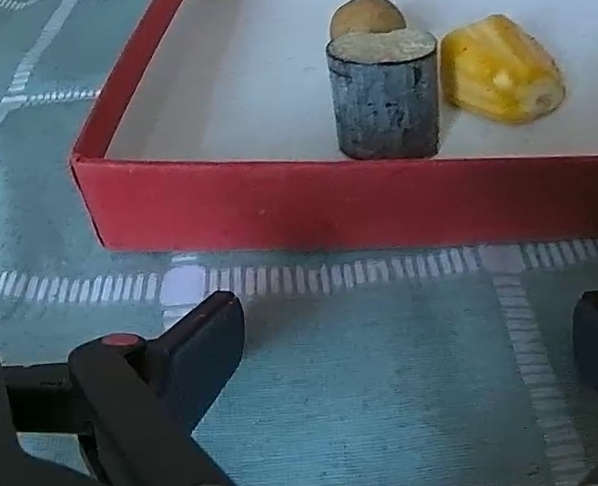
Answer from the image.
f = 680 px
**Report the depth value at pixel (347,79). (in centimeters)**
About 20.1 cm.

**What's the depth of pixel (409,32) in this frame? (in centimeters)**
Around 21.3 cm.

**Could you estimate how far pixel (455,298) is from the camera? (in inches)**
Maybe 7.0 in.

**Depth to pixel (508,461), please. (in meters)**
Somewhere near 0.142 m.

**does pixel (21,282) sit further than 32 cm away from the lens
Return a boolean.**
false

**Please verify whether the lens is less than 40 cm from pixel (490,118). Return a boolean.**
true

